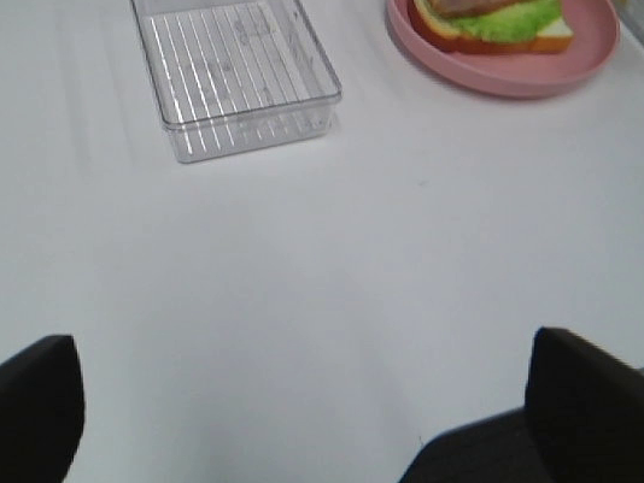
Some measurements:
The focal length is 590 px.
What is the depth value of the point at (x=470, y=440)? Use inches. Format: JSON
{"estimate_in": 14.5}
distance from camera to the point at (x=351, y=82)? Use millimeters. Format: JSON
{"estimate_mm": 506}
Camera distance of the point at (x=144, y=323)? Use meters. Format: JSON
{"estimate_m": 0.375}
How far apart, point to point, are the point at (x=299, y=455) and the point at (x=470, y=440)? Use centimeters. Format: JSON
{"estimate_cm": 10.6}
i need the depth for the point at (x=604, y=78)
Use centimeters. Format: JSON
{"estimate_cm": 53.7}
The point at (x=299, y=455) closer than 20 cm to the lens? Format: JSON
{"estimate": false}
